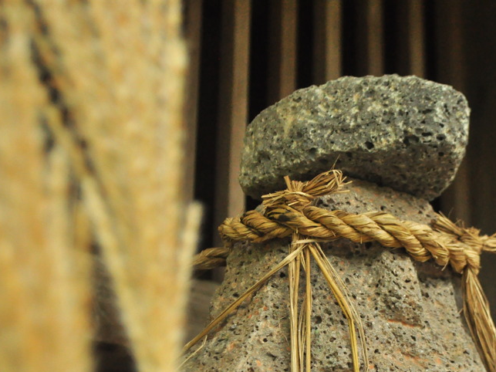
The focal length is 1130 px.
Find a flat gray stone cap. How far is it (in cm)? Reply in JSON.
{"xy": [359, 135], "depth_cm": 87.1}
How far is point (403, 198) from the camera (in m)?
0.935
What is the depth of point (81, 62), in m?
0.525
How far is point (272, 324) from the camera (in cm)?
84.4
